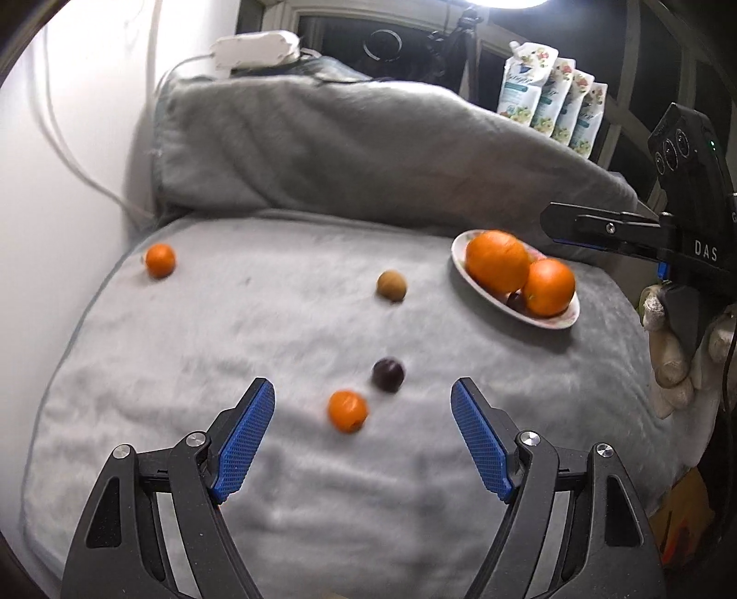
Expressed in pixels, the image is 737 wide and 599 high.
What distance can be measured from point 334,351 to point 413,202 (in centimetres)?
23.6

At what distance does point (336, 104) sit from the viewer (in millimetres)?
261

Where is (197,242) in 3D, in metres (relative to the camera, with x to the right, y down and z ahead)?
(-0.203, -0.078, 0.299)

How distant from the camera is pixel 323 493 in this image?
0.139 meters

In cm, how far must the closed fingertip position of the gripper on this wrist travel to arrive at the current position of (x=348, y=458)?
6.6

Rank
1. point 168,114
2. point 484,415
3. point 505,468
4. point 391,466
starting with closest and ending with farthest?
point 505,468, point 484,415, point 391,466, point 168,114

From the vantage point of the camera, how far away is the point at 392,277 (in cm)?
26.6

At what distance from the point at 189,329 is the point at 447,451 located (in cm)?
22.4

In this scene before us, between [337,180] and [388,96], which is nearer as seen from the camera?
[388,96]

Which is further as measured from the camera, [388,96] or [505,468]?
[388,96]

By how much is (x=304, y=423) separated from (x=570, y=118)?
72.3 centimetres

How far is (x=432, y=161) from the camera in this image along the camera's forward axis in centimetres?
31.0

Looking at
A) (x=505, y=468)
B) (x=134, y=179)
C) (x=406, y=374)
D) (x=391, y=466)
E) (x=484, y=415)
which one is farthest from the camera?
(x=134, y=179)

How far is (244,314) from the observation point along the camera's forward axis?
0.233 meters

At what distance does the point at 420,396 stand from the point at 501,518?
11.1cm

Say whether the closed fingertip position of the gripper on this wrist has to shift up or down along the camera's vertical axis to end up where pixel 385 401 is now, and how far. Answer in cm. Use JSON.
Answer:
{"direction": "down", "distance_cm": 3.3}

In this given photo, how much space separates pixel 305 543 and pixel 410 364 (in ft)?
0.505

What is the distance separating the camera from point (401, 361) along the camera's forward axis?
223 mm

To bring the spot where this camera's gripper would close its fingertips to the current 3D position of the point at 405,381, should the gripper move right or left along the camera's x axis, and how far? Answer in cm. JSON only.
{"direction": "right", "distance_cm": 3.3}

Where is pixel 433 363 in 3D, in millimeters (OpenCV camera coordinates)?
(58, 47, 225)

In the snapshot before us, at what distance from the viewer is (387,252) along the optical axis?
1.089ft

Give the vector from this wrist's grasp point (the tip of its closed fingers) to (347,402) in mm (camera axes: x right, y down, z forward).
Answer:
(-9, 25, 39)

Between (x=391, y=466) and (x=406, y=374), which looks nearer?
(x=391, y=466)

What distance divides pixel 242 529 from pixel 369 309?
0.206m

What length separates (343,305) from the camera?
0.260 metres

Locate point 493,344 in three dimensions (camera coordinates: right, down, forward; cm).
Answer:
(12.5, 3.7, 24.8)

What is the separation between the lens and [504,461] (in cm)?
6.6
